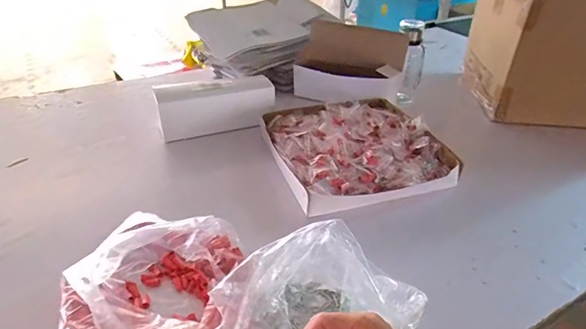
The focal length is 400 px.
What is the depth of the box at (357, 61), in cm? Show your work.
Opposite edges: (295, 62), (404, 62)
True size ≈ 30.9 cm
Apparent size = 404 − 295 = 109 px
Distance = focal length × true size ÷ apparent size = 400 × 30.9 ÷ 109 = 113.4 cm
